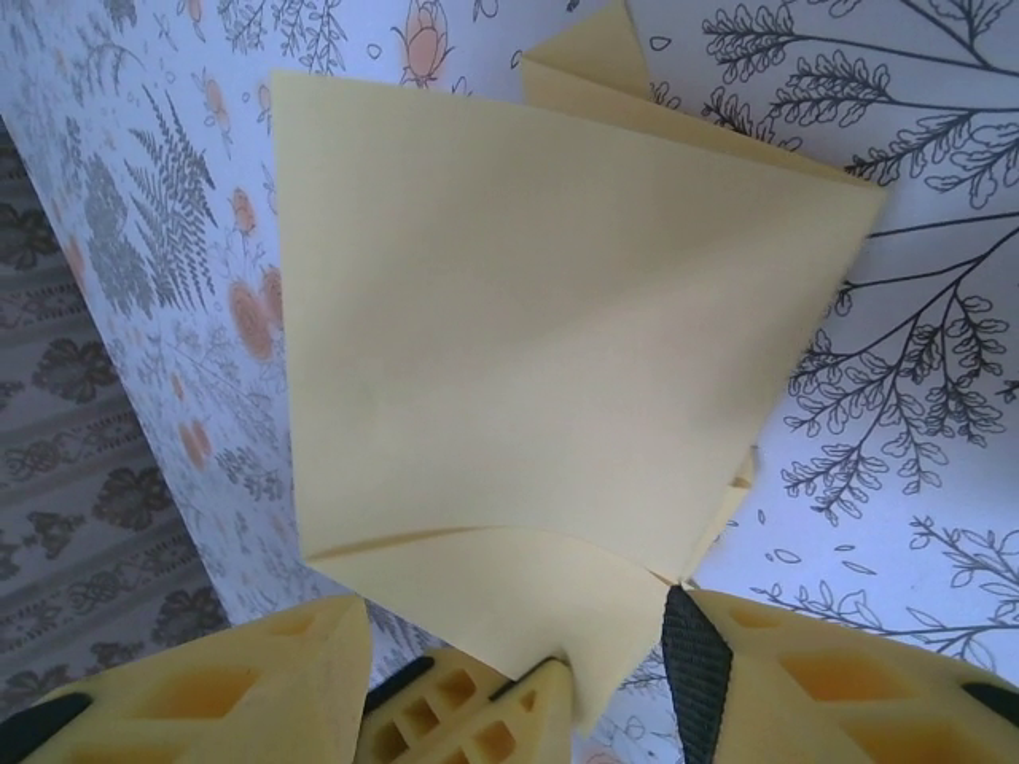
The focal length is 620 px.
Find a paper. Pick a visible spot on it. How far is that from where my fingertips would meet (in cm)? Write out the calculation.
Where the fingertips would meet: at (522, 618), depth ≈ 9.3 cm
Paper: at (621, 362), depth ≈ 13.1 cm
Ahead = object depth − fingertip depth = 13.1 − 9.3 = 3.8 cm
Right of the fingertips ≈ 2.1 cm
Down from the fingertips ≈ -4.0 cm
Distance = √(ahead² + right² + down²) = √(3.8² + 2.1² + (-4.0)²) = 5.9 cm
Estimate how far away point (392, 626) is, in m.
0.301
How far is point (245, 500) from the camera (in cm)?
40.7
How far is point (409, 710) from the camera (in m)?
0.180
